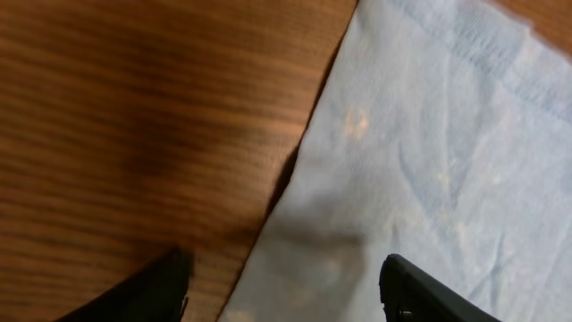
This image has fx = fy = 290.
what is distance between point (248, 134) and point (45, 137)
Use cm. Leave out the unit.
6.3
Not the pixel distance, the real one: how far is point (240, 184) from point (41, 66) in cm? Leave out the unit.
7.1
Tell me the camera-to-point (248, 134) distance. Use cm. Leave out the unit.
10.1
